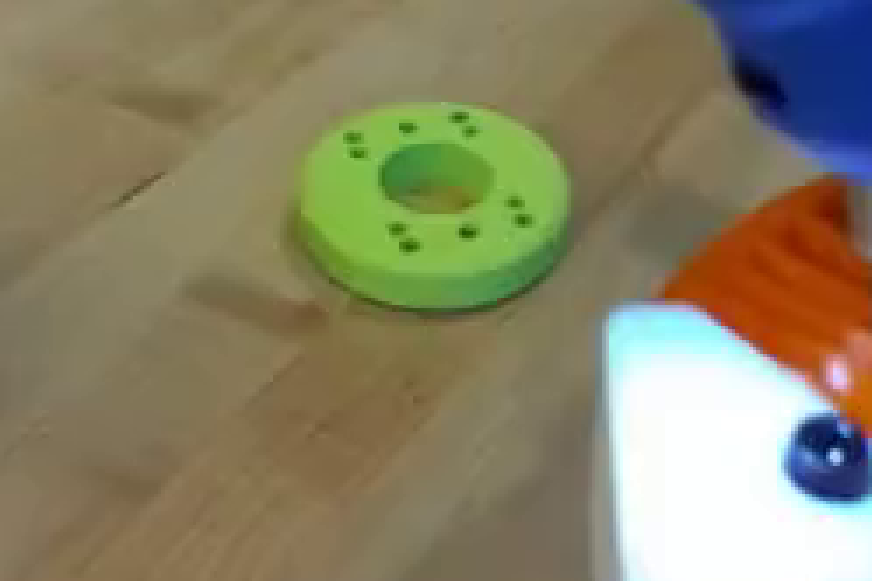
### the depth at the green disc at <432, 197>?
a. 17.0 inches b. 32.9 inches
a

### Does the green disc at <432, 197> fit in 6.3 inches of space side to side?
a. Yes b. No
a

